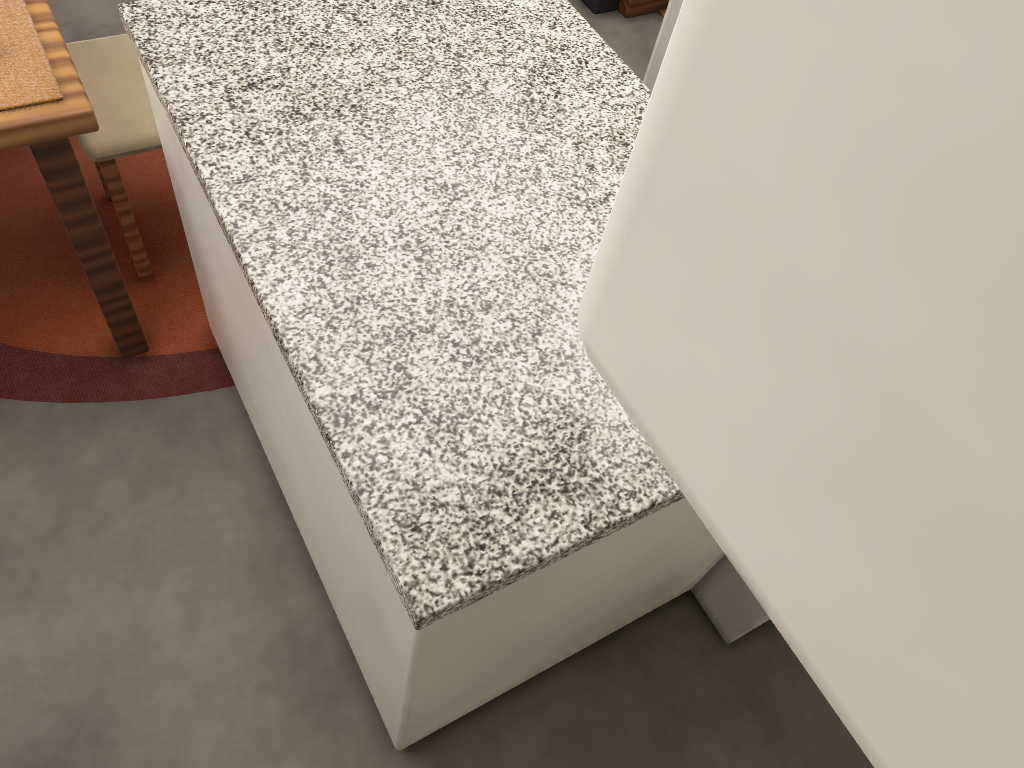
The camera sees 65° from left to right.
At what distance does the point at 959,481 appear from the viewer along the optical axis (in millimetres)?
130

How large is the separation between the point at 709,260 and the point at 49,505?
201.9 centimetres

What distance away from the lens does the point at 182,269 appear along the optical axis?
225.2 centimetres

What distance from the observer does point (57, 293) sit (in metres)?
2.146

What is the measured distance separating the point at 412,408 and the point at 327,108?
1.971ft

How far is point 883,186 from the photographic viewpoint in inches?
4.88

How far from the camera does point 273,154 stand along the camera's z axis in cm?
125.0

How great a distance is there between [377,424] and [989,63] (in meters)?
0.940

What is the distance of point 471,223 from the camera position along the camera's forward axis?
123.1 cm

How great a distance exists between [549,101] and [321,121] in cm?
40.5

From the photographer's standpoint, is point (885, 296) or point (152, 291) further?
point (152, 291)

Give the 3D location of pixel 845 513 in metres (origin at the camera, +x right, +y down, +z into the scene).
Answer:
(0.065, 0.025, 0.156)

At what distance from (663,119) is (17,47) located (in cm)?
173.4

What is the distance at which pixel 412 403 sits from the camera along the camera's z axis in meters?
1.035

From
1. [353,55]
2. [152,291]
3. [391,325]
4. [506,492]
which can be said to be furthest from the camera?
[152,291]

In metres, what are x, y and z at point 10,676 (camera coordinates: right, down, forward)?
(-1.021, 0.596, 1.624)

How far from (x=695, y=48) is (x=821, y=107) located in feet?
0.103

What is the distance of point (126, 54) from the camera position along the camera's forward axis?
199.0 cm

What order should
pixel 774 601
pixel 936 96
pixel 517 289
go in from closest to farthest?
1. pixel 936 96
2. pixel 774 601
3. pixel 517 289

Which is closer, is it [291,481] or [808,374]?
[808,374]

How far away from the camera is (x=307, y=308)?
1.095 meters

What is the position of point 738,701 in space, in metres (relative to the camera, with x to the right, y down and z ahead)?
(0.516, 0.723, 1.816)
